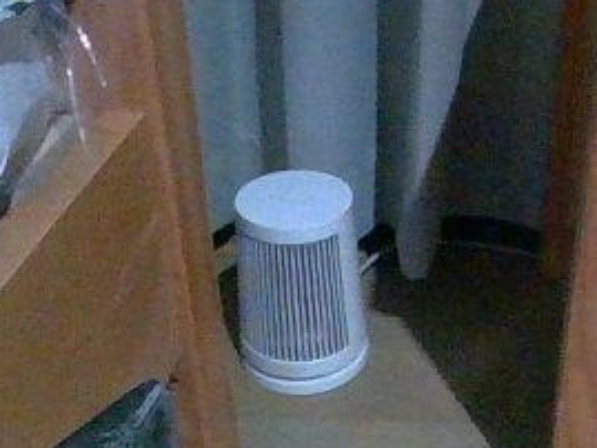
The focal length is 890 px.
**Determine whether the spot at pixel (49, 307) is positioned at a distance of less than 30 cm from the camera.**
no

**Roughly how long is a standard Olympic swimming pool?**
An Olympic swimming pool is 50 metres long.

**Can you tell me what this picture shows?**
A white, ribbed, rounded device stands on a wooden surface between pieces of wooden furniture, with a pale curtain hanging behind it.

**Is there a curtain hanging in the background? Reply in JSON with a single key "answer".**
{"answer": "yes"}

